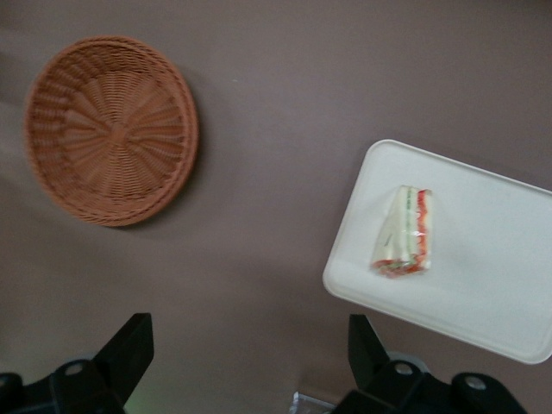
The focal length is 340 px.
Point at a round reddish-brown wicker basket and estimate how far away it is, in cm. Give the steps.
Position in the image: (112, 118)
Edge pixels: (111, 37), (111, 225)
Span in pixels = 225 − 37 = 188 px
Actual span ≈ 28.9 cm
Depth = focal length × actual span / span in pixels = 340 × 28.9 / 188 = 52.3 cm
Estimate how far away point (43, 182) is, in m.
0.537
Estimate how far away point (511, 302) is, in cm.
52.7
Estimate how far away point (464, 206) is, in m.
0.523
